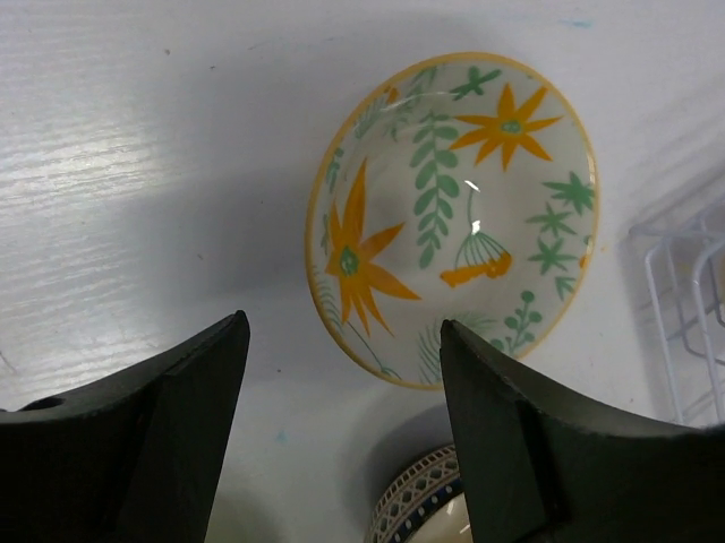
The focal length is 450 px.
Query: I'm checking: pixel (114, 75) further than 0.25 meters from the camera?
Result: No.
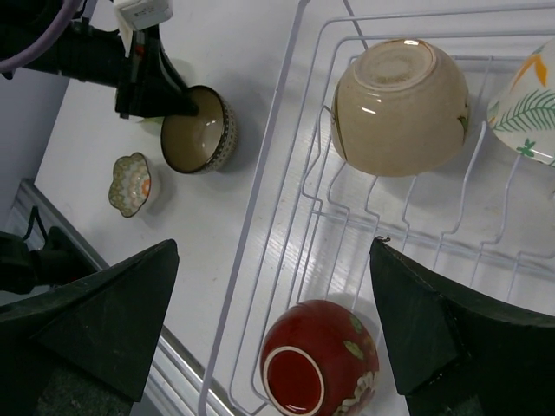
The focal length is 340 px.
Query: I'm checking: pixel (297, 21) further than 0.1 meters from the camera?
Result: Yes.
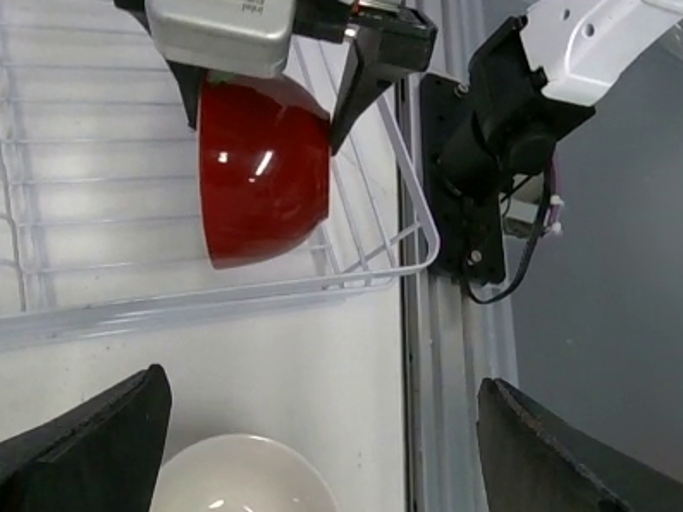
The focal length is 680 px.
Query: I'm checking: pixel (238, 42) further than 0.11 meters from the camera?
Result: Yes.
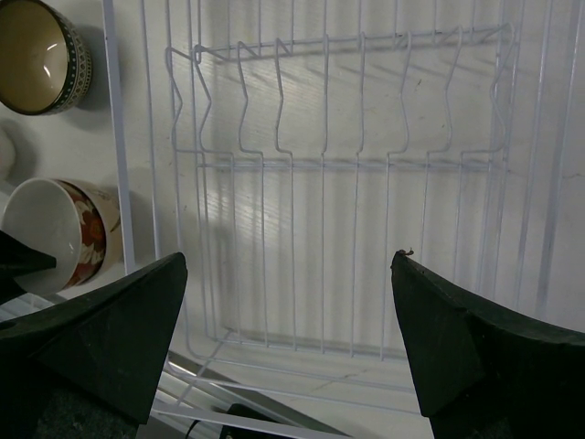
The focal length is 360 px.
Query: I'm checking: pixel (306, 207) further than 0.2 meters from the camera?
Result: Yes.
